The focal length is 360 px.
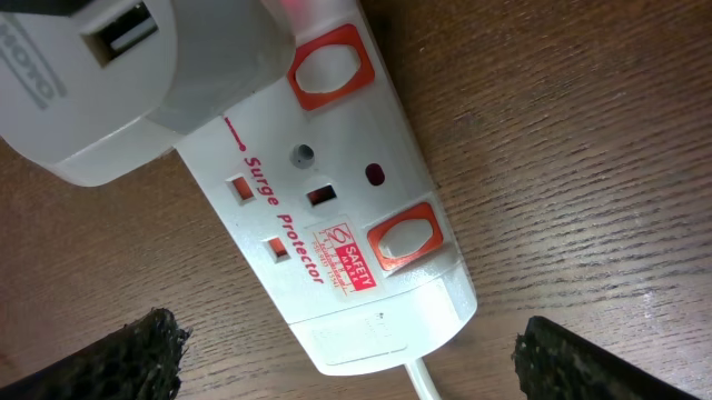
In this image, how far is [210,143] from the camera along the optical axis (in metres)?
0.104

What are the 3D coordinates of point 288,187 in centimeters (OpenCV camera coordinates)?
(-1.9, -0.3, 10.7)

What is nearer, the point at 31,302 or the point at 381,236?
the point at 381,236

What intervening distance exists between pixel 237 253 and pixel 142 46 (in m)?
0.103

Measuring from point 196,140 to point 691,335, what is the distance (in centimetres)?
19.5

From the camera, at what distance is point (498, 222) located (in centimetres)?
13.2

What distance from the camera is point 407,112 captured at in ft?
0.393

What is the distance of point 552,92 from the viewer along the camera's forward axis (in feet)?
0.371

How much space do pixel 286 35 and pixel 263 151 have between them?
35mm

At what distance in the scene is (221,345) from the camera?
0.574ft

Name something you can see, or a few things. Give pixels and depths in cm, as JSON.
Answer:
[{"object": "red switch", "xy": [326, 69], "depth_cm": 9.5}, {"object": "white adapter", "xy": [111, 78], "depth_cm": 6.6}]

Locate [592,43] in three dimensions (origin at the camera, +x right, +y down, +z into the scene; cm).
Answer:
(7.2, -4.6, 10.7)

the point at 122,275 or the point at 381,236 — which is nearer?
the point at 381,236

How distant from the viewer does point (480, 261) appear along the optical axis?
0.139 meters

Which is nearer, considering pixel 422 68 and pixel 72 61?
pixel 72 61

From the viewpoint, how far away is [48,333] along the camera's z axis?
189mm

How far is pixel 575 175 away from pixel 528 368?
0.067m

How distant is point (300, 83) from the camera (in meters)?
0.095
